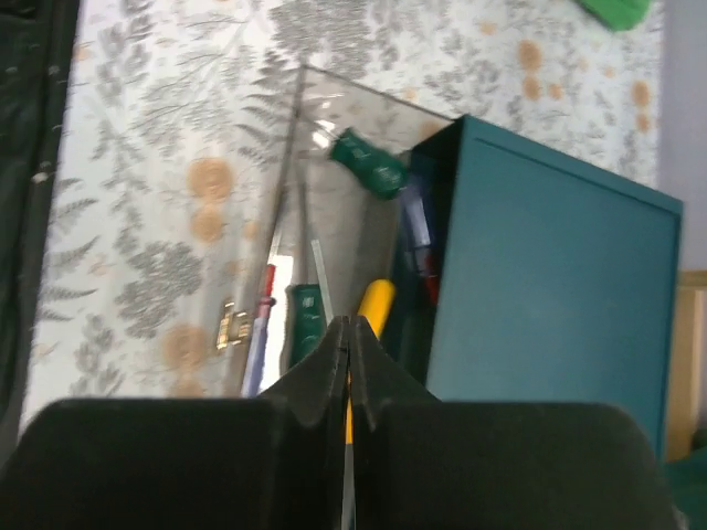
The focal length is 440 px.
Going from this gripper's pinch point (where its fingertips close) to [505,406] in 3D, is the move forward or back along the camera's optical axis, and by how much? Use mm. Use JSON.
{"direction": "back", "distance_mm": 115}

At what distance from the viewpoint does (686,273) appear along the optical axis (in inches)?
17.55

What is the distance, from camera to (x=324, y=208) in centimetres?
41.6

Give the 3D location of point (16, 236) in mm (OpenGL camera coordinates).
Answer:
(-257, 25, -326)

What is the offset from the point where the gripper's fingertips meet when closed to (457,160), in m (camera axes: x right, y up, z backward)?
(0.070, 0.092, -0.138)

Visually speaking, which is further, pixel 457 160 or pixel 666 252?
pixel 666 252

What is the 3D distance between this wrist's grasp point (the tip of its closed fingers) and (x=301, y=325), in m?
0.150

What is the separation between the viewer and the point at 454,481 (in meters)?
0.030

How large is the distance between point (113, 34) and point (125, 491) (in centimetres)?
42.6

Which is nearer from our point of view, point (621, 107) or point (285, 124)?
point (285, 124)

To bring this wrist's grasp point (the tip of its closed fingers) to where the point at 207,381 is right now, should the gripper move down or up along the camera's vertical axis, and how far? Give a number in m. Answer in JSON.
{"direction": "down", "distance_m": 0.077}

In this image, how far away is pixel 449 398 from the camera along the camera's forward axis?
0.275 meters

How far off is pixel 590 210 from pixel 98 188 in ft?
1.272

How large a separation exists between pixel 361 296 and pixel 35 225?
0.909ft

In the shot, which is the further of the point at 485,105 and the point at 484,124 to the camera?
the point at 485,105

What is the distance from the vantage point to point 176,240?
0.366m

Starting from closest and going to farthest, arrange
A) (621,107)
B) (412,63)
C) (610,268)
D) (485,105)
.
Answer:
(610,268), (412,63), (485,105), (621,107)

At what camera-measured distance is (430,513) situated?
0.029 meters

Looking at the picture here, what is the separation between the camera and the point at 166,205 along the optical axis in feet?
1.194

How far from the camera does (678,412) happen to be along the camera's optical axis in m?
0.544

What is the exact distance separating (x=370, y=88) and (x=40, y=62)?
28.3 centimetres

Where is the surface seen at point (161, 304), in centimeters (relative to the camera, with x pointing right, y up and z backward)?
(-16.0, -2.9, -36.0)

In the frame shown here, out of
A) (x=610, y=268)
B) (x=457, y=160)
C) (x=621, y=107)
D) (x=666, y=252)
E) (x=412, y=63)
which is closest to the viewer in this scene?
(x=457, y=160)

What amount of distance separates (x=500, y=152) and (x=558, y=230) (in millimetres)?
73

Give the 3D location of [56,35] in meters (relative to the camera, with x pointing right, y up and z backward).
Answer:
(-0.236, 0.186, -0.341)

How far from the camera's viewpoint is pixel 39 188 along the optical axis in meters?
0.332

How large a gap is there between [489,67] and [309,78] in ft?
0.729
